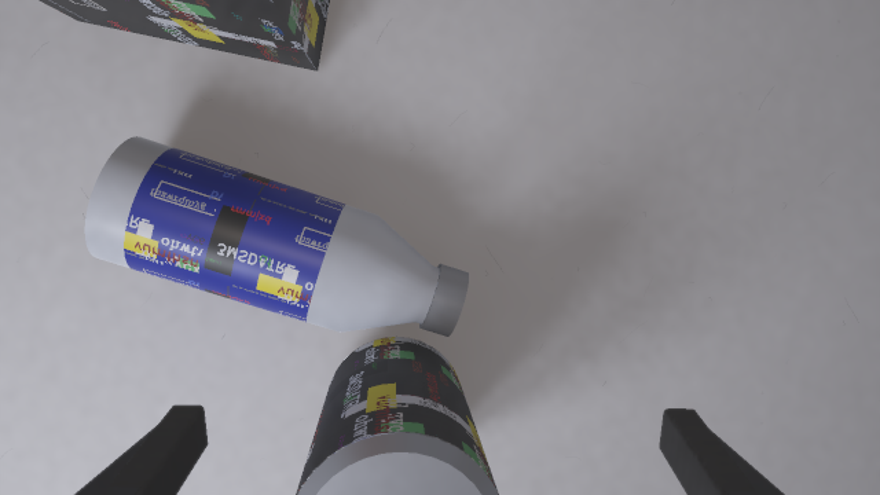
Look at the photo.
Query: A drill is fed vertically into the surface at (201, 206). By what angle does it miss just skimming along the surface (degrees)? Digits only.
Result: 68
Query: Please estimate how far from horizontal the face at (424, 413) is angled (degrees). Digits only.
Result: 90
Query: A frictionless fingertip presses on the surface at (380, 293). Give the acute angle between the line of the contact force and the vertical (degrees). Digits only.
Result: 25
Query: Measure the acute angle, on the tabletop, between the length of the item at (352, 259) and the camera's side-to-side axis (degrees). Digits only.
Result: 19
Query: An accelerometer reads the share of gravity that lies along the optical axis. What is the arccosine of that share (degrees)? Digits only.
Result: 7
